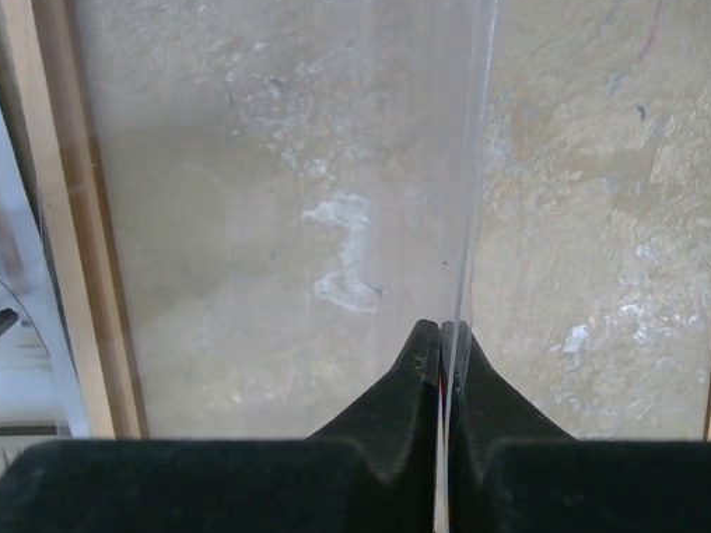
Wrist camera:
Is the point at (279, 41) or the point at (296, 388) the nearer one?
the point at (279, 41)
